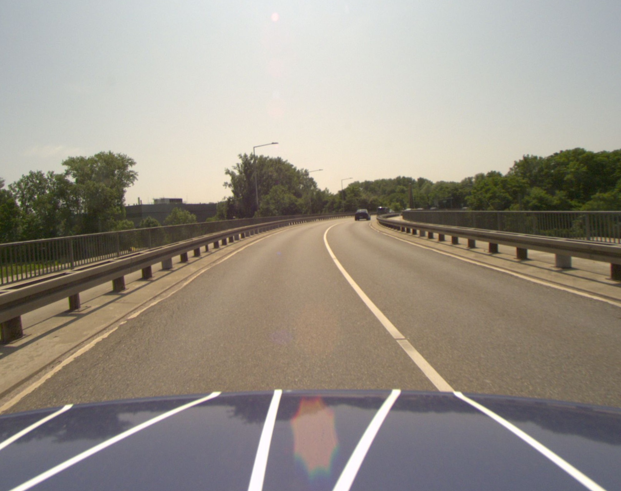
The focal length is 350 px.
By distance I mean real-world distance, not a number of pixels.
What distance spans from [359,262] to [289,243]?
7.17 meters

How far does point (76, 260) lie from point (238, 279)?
4.87 metres

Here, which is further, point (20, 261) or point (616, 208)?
point (616, 208)

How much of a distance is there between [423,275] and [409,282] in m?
1.01

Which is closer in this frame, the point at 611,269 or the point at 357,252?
the point at 611,269

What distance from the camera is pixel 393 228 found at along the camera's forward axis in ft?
78.7

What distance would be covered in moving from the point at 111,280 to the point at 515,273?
8661mm

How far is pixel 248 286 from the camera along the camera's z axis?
787 cm

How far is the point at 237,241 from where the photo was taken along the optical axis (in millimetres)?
18390

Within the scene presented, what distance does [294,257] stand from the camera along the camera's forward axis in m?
12.5

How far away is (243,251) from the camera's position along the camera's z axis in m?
14.7

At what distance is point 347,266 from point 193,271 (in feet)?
14.6

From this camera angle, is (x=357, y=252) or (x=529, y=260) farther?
(x=357, y=252)

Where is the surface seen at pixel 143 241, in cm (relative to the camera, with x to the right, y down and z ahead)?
(-673, -16, 1343)

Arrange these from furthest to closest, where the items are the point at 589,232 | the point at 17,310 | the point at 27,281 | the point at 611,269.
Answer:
the point at 589,232, the point at 27,281, the point at 611,269, the point at 17,310

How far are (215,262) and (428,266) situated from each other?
6.53 m

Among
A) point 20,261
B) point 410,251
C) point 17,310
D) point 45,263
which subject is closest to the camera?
point 17,310

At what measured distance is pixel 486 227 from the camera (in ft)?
55.1

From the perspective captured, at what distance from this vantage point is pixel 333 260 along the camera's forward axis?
1154cm

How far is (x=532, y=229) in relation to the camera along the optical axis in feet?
44.0

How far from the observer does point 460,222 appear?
19.8 metres

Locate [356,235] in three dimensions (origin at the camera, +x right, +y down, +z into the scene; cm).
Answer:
(275, -66, 2227)

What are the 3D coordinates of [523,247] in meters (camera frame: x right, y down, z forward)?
(4.99, 0.02, 8.83)
